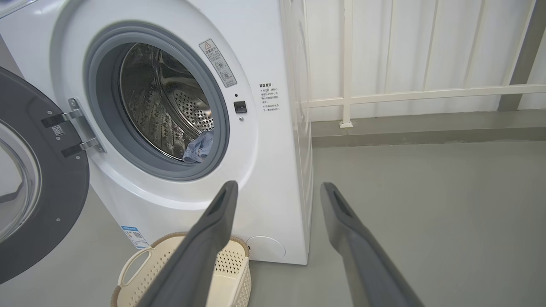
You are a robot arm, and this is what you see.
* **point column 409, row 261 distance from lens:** 0.53 m
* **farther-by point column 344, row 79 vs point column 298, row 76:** 0.57 m
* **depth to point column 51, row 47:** 0.36 m
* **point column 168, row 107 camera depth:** 0.73 m
